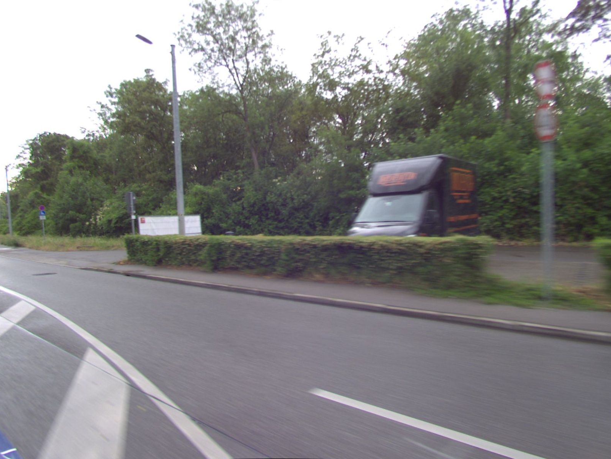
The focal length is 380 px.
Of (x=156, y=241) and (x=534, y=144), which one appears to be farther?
(x=534, y=144)

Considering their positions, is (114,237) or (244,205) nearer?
(244,205)

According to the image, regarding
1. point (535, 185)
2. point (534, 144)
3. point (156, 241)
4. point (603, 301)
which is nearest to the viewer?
point (603, 301)

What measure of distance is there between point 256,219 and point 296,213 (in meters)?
2.86

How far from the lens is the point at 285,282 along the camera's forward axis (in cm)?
946

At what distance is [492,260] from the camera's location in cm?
734

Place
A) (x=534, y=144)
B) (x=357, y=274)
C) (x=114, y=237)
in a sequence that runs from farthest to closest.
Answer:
1. (x=114, y=237)
2. (x=534, y=144)
3. (x=357, y=274)

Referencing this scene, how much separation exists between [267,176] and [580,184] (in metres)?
19.8

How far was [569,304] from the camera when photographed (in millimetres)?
6112

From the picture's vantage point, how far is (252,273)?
1065 cm

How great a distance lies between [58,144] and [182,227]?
146ft

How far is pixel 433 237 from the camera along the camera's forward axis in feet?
25.6

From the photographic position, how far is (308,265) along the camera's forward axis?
379 inches

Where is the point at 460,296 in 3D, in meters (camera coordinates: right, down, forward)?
(2.74, 1.16, 6.99)

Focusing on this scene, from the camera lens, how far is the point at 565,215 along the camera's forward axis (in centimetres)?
1684

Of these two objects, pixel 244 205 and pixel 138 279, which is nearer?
pixel 138 279

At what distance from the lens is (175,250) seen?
1321cm

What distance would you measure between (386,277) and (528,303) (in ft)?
8.91

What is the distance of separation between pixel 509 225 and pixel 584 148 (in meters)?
4.10

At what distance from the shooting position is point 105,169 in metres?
52.9

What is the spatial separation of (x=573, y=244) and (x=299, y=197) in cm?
1542

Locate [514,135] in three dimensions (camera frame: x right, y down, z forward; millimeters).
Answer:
(9836, -4307, 18714)

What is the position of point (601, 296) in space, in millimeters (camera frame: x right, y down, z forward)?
(4551, 1005, 6224)
